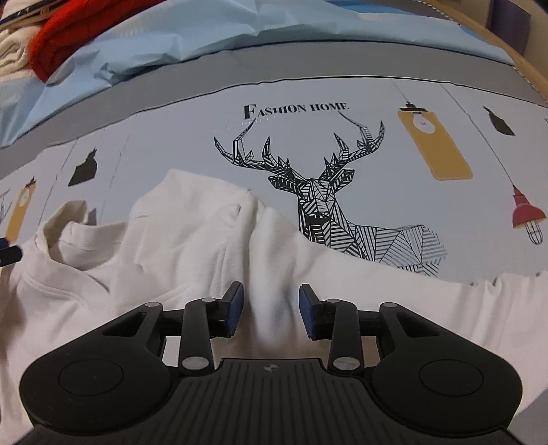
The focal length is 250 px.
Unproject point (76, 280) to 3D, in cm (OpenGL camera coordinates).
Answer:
(-15.4, -4.1, -15.8)

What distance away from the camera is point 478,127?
241mm

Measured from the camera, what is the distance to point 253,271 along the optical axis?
0.144 metres

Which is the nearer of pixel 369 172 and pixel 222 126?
pixel 369 172

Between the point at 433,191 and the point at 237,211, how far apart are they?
0.179 m

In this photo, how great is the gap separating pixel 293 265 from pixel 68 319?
18.7 cm

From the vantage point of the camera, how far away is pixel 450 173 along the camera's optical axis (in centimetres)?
21.2

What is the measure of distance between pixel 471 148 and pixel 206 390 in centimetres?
33.4

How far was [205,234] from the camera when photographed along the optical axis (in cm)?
16.1

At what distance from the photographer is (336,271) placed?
177 millimetres

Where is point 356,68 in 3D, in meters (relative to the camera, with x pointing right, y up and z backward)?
(0.126, 0.236, -0.313)

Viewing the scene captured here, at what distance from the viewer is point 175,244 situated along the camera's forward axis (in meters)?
0.166

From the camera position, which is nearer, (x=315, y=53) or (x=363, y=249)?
(x=363, y=249)

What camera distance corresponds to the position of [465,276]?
0.540 ft

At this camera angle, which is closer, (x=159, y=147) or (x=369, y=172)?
(x=369, y=172)

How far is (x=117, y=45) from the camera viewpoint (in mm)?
362

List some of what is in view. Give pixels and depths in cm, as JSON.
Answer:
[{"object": "printed bedsheet", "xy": [308, 143], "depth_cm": 24.4}]

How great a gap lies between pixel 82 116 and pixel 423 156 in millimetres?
556
